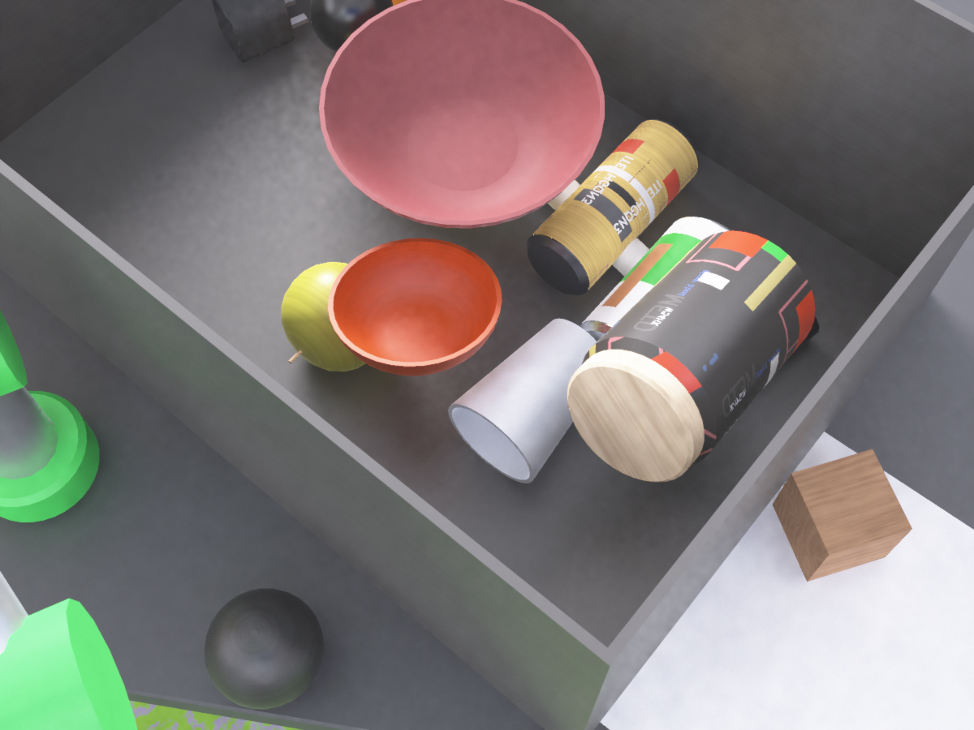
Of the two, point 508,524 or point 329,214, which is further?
point 329,214

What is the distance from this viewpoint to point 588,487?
0.739 m

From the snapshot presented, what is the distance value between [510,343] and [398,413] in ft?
0.294

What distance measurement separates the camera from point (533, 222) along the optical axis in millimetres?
832

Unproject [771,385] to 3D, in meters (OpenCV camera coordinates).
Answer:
(0.188, 0.014, 0.772)

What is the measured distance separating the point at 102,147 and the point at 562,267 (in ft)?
1.180

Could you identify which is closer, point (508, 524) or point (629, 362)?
point (629, 362)

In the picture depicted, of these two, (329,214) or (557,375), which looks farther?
(329,214)

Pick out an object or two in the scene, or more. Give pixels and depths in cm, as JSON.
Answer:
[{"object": "jar", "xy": [691, 356], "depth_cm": 59.0}, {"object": "cup", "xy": [523, 402], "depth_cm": 69.5}]

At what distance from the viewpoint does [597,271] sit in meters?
0.774

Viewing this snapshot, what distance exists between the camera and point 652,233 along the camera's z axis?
2.715 ft

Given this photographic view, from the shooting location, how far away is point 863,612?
0.704 m

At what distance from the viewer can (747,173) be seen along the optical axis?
2.759ft

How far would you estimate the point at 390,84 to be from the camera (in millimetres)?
761

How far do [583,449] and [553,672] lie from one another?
0.729 ft

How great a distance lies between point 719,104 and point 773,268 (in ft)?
0.679

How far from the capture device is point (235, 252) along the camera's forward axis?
82.1 centimetres

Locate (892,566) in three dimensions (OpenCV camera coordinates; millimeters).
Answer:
(249, 124, 718)
